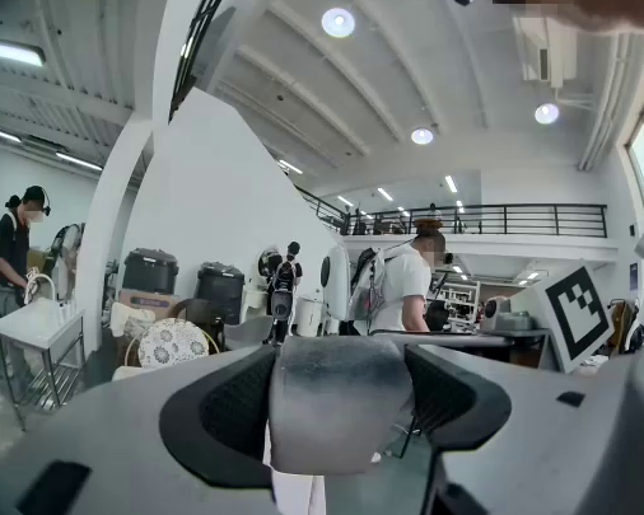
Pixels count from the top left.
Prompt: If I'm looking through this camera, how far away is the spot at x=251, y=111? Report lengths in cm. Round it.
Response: approx. 522 cm

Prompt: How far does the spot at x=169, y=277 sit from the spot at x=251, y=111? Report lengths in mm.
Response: approx. 6060 mm

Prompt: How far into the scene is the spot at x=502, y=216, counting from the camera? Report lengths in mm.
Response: approx. 3578 mm

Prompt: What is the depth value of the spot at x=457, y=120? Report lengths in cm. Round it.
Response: approx. 391 cm

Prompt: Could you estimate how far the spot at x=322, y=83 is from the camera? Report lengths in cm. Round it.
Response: approx. 415 cm

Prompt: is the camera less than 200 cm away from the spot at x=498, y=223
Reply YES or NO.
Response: NO

